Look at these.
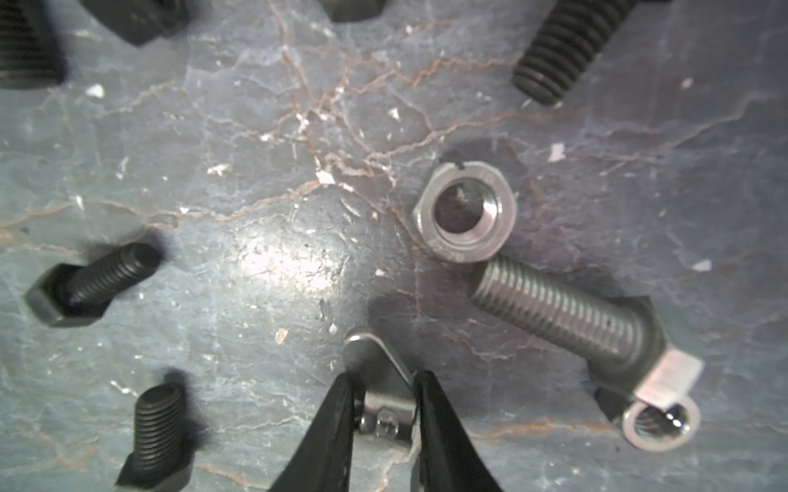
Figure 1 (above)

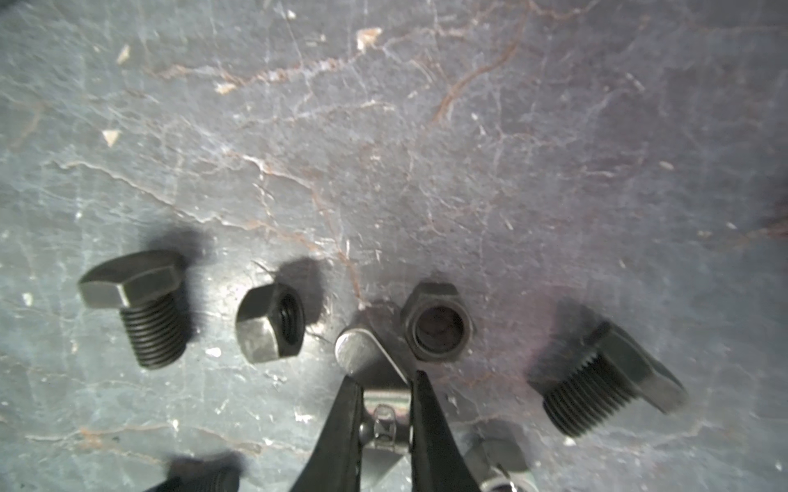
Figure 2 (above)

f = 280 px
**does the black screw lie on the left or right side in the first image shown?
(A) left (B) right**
(B) right

